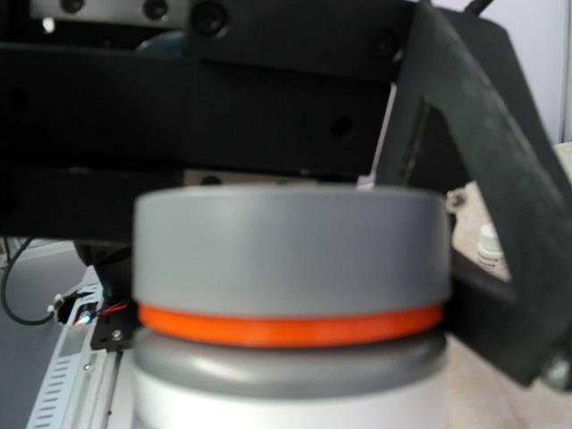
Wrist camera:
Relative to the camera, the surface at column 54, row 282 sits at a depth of 0.61 m.
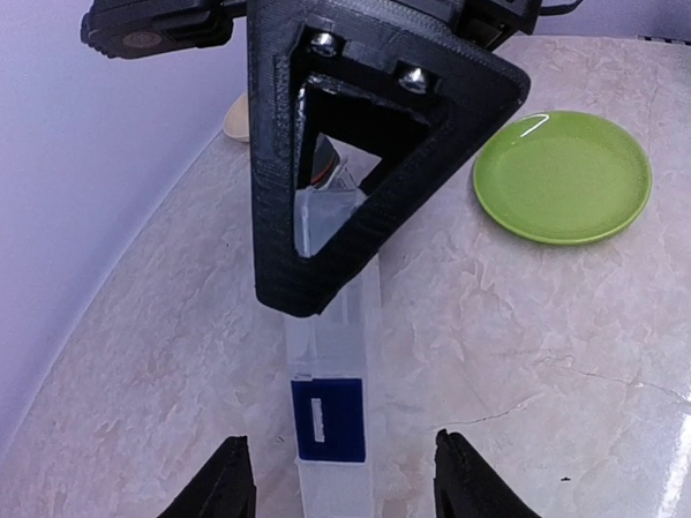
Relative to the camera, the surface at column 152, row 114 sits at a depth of 0.57 m.
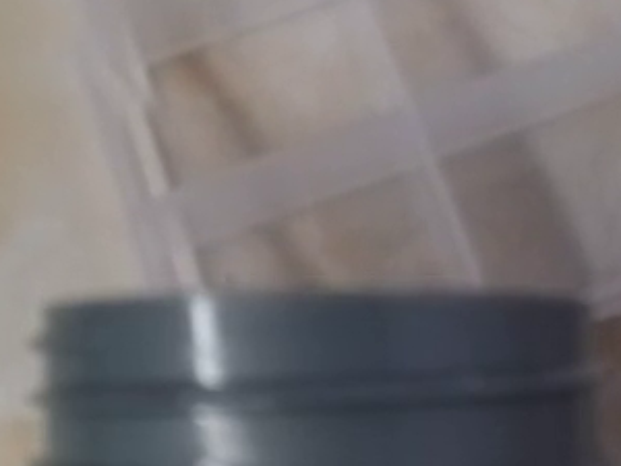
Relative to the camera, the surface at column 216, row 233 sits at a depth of 0.13 m.
